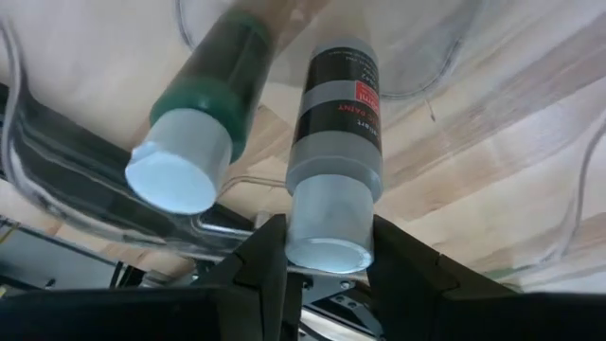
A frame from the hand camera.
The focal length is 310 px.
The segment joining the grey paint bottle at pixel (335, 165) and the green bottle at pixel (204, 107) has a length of 0.044 m.
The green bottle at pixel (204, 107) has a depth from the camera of 0.095 m.
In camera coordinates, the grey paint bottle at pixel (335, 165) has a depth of 0.096 m.
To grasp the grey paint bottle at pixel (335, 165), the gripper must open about 0.031 m.
